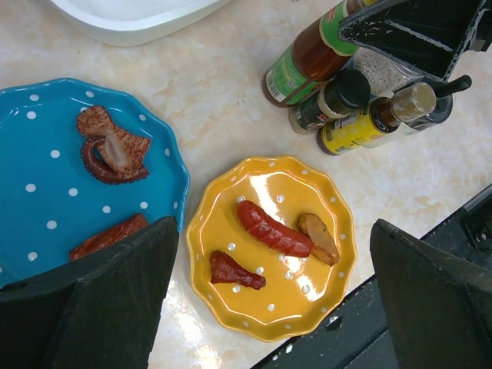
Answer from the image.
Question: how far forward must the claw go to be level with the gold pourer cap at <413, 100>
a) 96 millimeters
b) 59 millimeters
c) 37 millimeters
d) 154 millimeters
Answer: d)

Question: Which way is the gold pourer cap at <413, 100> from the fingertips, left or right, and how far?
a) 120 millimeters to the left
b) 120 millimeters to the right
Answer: b)

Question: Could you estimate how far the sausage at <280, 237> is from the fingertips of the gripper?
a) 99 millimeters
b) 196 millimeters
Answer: b)

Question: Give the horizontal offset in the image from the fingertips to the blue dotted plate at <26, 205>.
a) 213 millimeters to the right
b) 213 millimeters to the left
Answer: b)

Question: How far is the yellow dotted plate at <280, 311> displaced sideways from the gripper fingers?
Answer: 10 millimeters to the right

